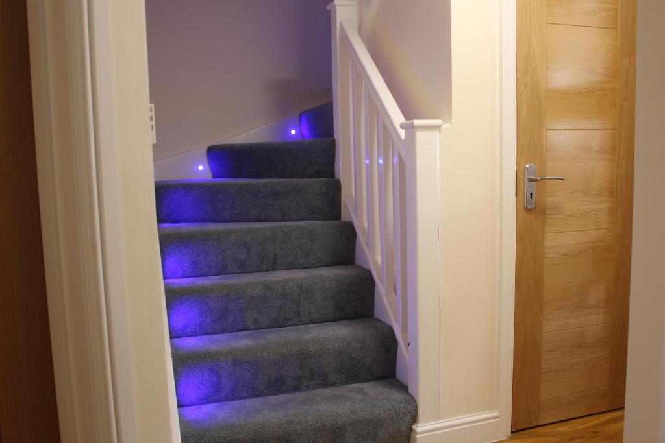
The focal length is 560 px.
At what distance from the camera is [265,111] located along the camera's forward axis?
144 inches

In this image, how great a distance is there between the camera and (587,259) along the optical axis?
7.61 feet

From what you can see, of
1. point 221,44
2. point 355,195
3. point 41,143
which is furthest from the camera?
point 221,44

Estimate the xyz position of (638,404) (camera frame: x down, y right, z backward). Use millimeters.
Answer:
(318, 531, -968)

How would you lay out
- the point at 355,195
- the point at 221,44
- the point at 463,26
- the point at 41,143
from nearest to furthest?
1. the point at 41,143
2. the point at 463,26
3. the point at 355,195
4. the point at 221,44

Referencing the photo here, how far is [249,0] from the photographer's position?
357 cm

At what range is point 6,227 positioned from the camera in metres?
0.82

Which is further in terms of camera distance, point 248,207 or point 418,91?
point 248,207

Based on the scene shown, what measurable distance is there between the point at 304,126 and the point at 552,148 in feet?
5.81

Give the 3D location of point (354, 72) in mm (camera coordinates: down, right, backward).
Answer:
(-688, 103, -2568)

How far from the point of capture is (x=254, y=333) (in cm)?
221

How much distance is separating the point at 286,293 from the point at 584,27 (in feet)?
5.27

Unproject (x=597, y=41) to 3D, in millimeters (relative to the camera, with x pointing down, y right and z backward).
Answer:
(-729, 1072, -2260)

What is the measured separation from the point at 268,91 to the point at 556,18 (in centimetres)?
197

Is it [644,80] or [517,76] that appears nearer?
[644,80]

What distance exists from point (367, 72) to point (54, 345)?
1779mm

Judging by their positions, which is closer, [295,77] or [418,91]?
[418,91]

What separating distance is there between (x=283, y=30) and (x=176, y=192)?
4.99ft

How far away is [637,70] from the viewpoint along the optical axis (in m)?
0.95

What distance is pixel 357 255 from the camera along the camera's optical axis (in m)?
2.61

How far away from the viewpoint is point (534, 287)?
2.22 metres

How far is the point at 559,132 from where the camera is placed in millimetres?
2215

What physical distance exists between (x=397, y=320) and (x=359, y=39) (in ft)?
4.11
